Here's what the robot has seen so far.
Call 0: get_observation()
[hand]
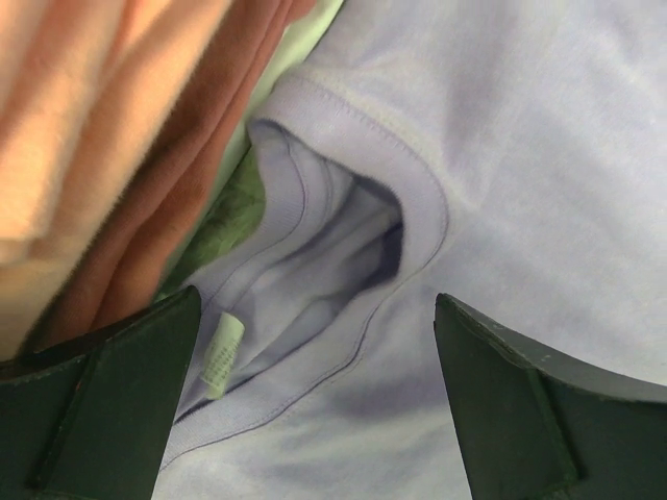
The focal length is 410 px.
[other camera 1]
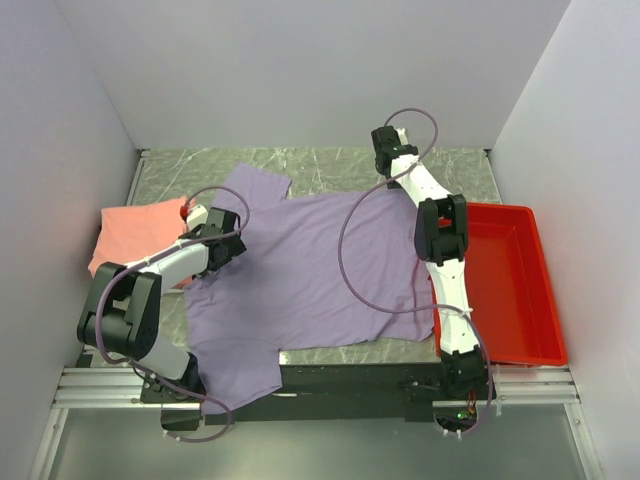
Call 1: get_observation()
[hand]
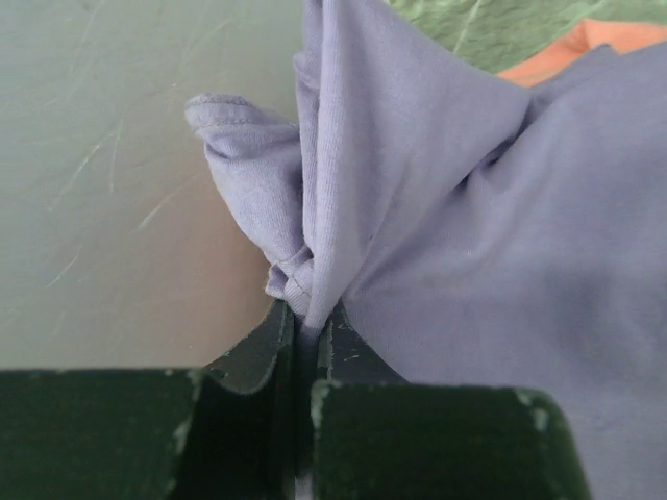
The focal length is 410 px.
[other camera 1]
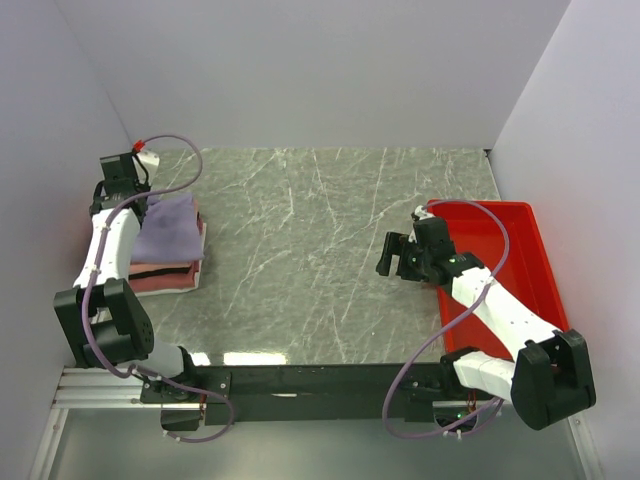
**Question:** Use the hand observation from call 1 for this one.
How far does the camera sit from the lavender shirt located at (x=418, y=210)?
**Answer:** 15.5 centimeters

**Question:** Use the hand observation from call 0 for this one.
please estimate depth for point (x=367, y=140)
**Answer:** 14.8 centimeters

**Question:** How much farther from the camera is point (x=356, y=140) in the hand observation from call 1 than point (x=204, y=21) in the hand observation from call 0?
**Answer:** 5.6 centimeters

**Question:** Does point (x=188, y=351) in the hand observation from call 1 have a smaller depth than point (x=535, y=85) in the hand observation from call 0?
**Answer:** no

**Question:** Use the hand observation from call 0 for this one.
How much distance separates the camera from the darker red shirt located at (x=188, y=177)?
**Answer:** 11.9 centimeters

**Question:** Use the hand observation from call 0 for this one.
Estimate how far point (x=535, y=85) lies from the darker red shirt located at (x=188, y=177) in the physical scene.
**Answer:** 13.6 centimeters

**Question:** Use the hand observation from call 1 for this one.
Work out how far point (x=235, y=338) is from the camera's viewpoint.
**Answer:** 28.5 centimeters

